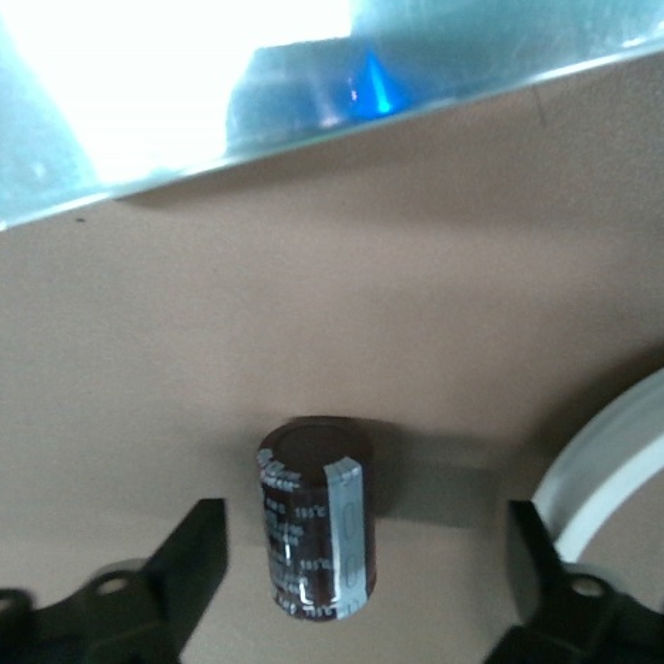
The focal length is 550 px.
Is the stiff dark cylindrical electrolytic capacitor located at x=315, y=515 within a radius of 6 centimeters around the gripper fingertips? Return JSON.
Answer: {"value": true}
